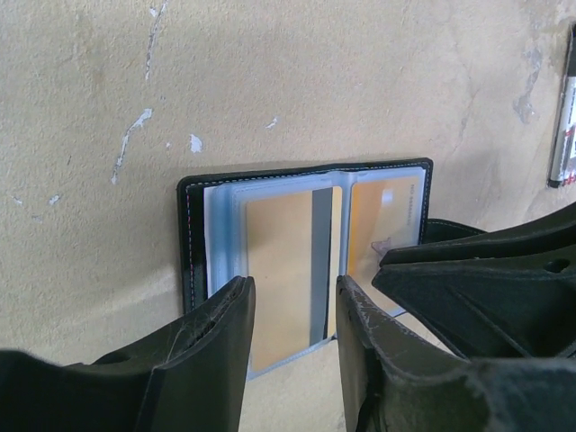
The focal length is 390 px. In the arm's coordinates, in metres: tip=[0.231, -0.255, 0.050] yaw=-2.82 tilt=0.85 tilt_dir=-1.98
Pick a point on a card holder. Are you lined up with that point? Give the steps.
Card holder: pixel (293, 227)
Going straight down, the gripper lands at: (249, 260)
Gap right in the image ≈ 0.024 m
Gap up in the image ≈ 0.011 m
Image right, in the arm's axes = (cos(yaw), sin(yaw)) = (cos(-2.82), sin(-2.82)) = (-0.949, -0.316)
Image up, in the arm's axes = (-sin(yaw), cos(yaw)) = (0.316, -0.949)
Move = gap right × image right + gap up × image up = 0.024 × (-0.949, -0.316) + 0.011 × (0.316, -0.949) = (-0.019, -0.018) m
Goal = tip + move = (0.231, -0.255) + (-0.019, -0.018) = (0.212, -0.273) m
Length of the move = √((-0.019)² + (-0.018)²) = 0.026 m
Lined up (within 0.02 m)? 0.026 ≥ 0.02, so no
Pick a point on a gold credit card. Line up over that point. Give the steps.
Gold credit card: pixel (383, 229)
Going straight down, the gripper lands at: (249, 260)
Gap right in the image ≈ 0.084 m
Gap up in the image ≈ 0.002 m
Image right, in the arm's axes = (cos(yaw), sin(yaw)) = (cos(-2.82), sin(-2.82)) = (-0.949, -0.316)
Image up, in the arm's axes = (-sin(yaw), cos(yaw)) = (0.316, -0.949)
Move = gap right × image right + gap up × image up = 0.084 × (-0.949, -0.316) + 0.002 × (0.316, -0.949) = (-0.079, -0.028) m
Goal = tip + move = (0.231, -0.255) + (-0.079, -0.028) = (0.152, -0.283) m
Length of the move = √((-0.079)² + (-0.028)²) = 0.084 m
Already lined up (within 0.02 m)? 0.084 ≥ 0.02, so no
